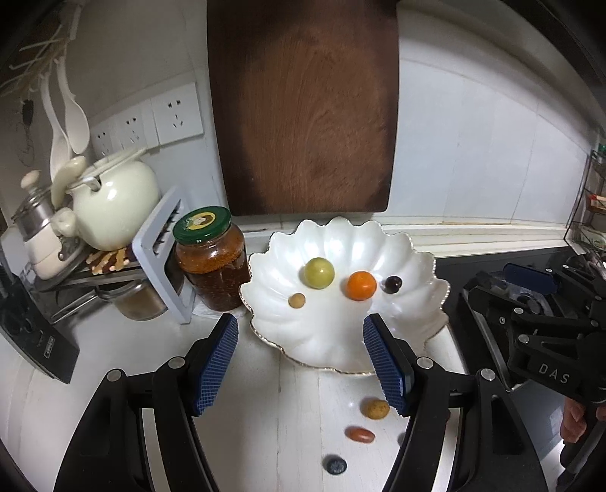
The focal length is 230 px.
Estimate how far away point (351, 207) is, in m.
0.372
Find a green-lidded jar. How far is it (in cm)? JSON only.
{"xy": [210, 257], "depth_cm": 28.0}
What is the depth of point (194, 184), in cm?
37.0
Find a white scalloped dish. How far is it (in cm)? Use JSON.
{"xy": [333, 340], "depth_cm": 29.6}
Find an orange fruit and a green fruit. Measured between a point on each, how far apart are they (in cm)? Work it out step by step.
Orange fruit: pixel (361, 285), depth ≈ 32.8 cm
Green fruit: pixel (319, 273), depth ≈ 34.8 cm
Gap in the image plane ≈ 6.3 cm
Depth gap = 34.8 - 32.8 = 2.0 cm
Straight-line distance = √(gap in the image plane² + depth gap²) = √(6.3² + 2.0²) = 6.6 cm
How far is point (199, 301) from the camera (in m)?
0.364
